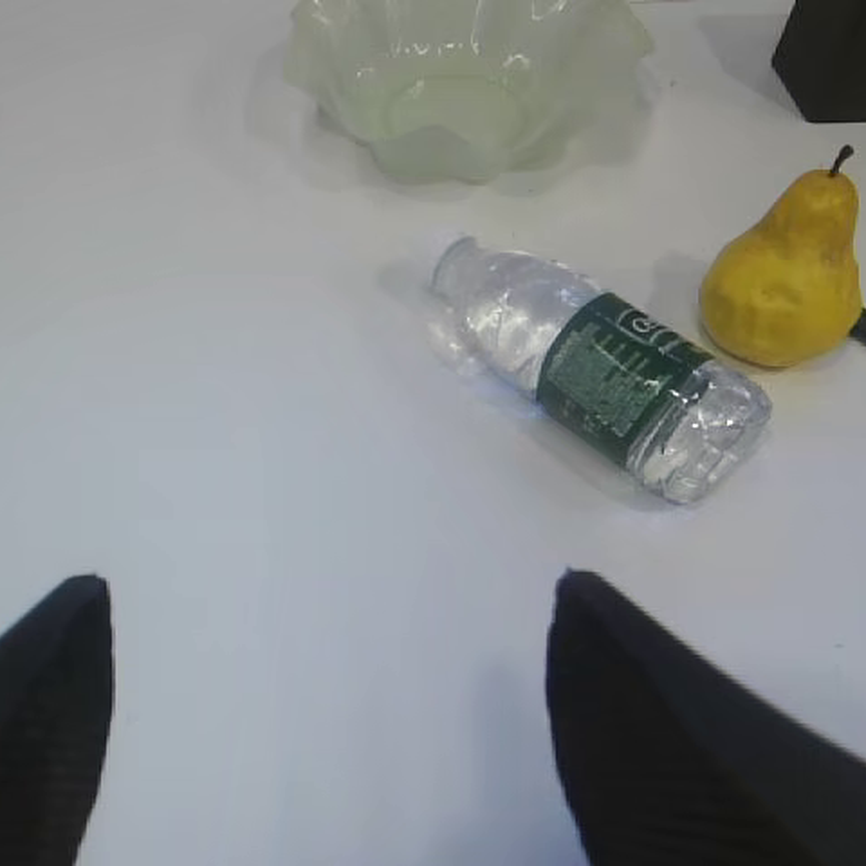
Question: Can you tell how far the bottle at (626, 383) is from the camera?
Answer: The distance from the camera to the bottle at (626, 383) is 14 in.

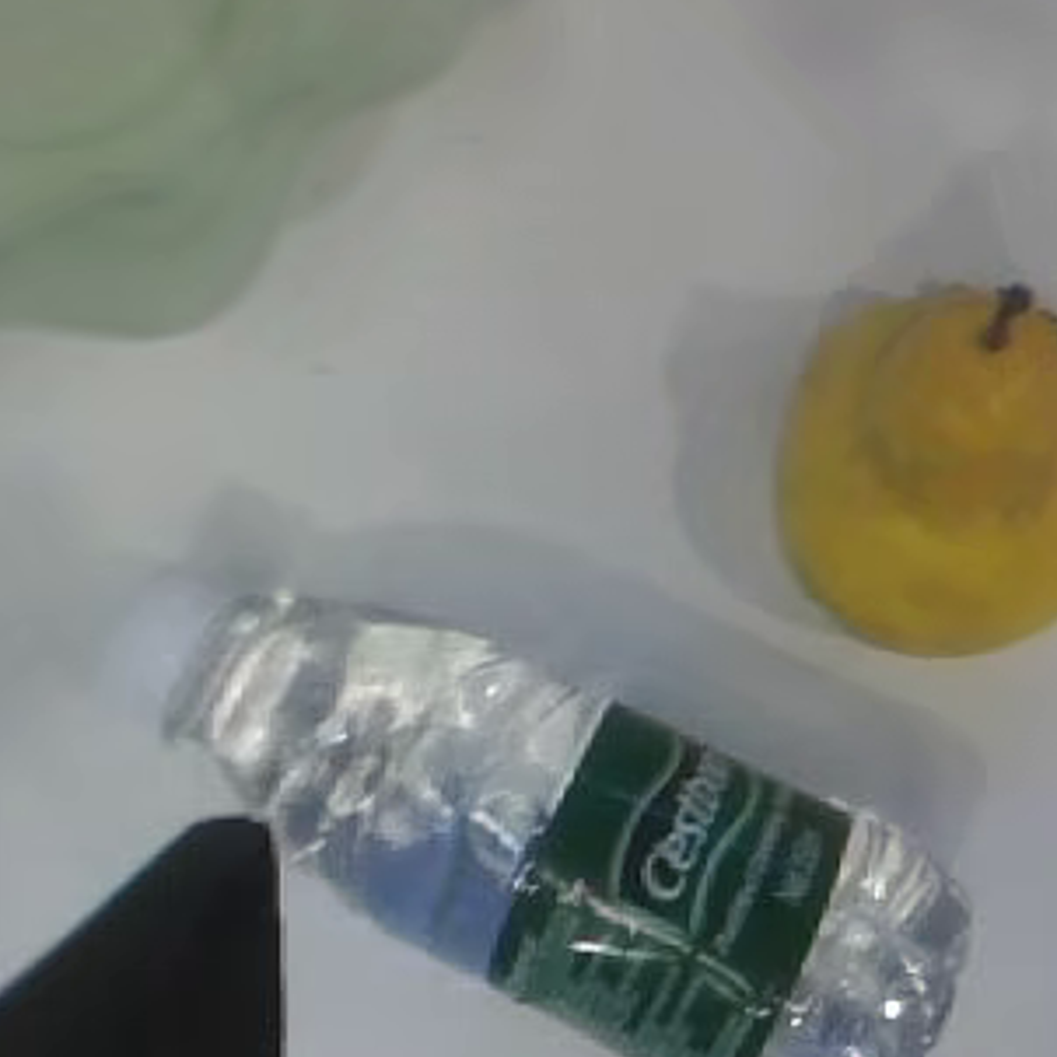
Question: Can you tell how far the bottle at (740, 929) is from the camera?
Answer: The distance from the camera to the bottle at (740, 929) is 12 in.

